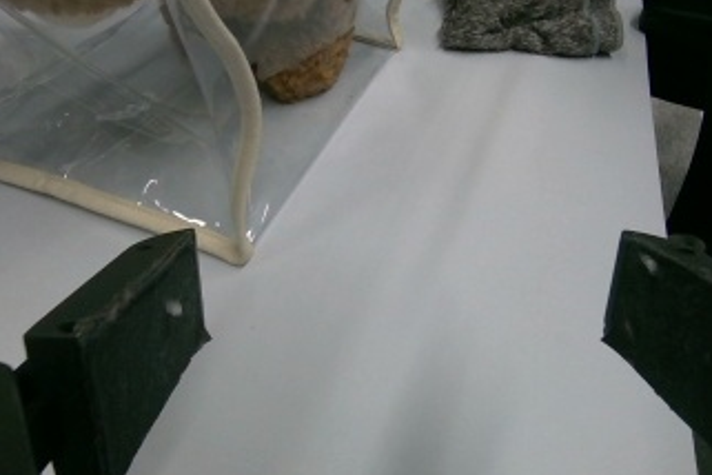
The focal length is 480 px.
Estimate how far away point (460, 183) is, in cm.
28.4
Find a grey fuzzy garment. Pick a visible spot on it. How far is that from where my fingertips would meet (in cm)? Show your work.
Where the fingertips would meet: pixel (402, 251), depth ≈ 11.4 cm
Grey fuzzy garment: pixel (535, 7), depth ≈ 40.3 cm
Forward = object depth - fingertip depth = 40.3 - 11.4 = 28.9 cm
Right of the fingertips ≈ 13.7 cm
Down from the fingertips ≈ -18.6 cm
Total distance = √(forward² + right² + down²) = √(28.9² + 13.7² + (-18.6)²) = 37.0 cm
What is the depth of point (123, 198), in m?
0.249
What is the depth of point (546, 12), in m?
0.405
